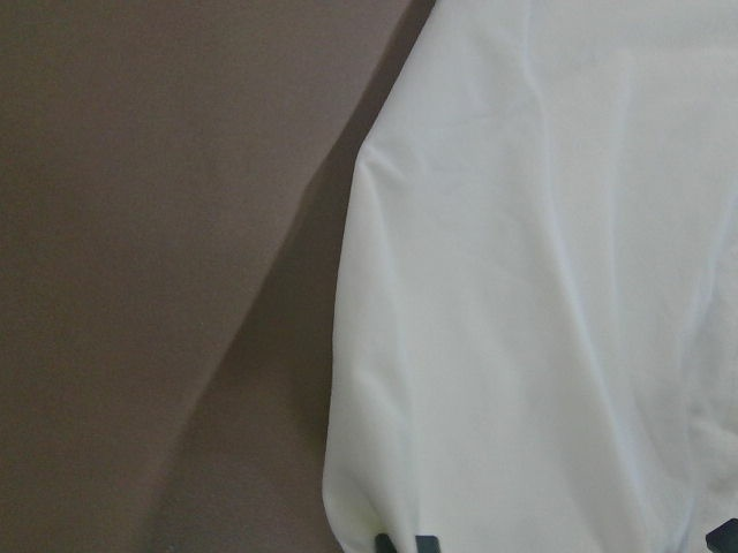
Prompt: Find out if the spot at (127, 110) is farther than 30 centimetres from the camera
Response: No

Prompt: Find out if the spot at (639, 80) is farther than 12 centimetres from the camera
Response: Yes

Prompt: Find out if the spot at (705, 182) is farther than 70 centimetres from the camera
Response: No

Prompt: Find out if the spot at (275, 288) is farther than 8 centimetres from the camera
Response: Yes

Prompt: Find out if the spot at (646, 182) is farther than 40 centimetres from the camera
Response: No

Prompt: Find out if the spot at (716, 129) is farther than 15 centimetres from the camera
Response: Yes

